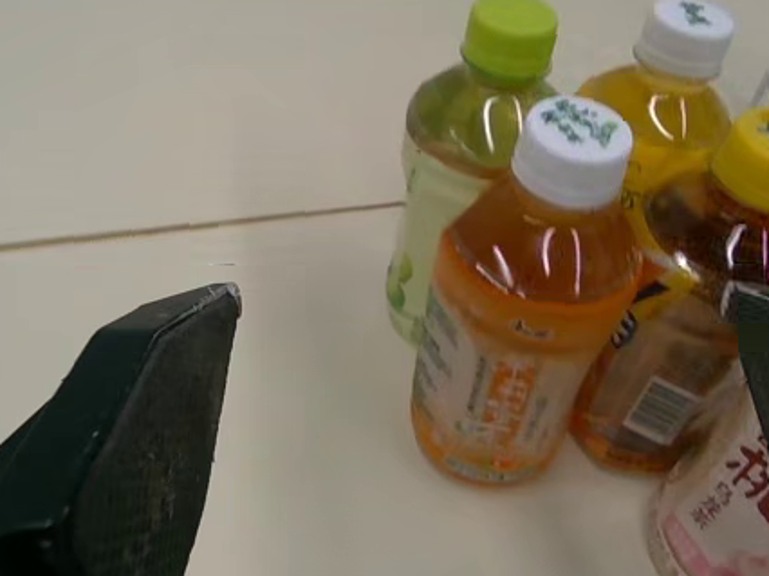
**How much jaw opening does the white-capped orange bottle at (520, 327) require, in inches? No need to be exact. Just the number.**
2

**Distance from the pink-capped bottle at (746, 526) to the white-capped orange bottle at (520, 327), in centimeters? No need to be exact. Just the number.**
9

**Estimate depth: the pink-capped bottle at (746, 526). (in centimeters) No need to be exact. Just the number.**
21

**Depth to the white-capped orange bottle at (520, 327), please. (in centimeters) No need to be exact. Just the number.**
20

